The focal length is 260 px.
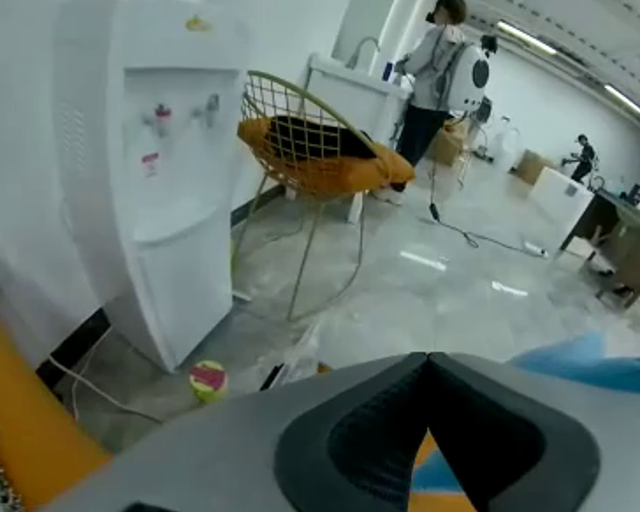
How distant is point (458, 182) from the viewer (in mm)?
2667

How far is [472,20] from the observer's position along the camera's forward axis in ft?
10.35

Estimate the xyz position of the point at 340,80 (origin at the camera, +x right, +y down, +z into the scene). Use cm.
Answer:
(4.6, -83.7, 114.2)

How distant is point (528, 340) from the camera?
95.8cm

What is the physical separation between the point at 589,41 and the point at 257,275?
5.13 meters

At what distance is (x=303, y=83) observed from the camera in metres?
1.20

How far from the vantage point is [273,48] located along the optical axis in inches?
35.01

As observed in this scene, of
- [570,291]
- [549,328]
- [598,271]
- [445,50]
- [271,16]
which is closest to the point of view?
[271,16]

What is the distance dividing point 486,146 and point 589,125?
213.8cm

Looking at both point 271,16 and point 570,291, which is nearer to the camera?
point 271,16

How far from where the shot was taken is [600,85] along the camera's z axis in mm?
2326

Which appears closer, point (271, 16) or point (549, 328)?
point (271, 16)

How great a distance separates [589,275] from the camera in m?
1.52

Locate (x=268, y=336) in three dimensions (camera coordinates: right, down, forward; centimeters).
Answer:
(-17.3, 25.8, 89.2)

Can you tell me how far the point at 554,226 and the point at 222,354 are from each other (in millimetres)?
3459

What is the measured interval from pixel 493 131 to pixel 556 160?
141.5 centimetres

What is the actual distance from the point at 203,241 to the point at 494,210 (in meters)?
2.58

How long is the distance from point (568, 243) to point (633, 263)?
0.73 metres

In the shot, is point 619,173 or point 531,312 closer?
point 531,312

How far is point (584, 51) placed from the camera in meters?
2.01

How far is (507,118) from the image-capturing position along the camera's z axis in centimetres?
365.0

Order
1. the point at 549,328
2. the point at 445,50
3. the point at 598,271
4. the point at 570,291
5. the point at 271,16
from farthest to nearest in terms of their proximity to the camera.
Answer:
1. the point at 598,271
2. the point at 570,291
3. the point at 445,50
4. the point at 549,328
5. the point at 271,16

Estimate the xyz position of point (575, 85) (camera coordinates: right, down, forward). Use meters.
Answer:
(4.284, -3.103, 2.640)
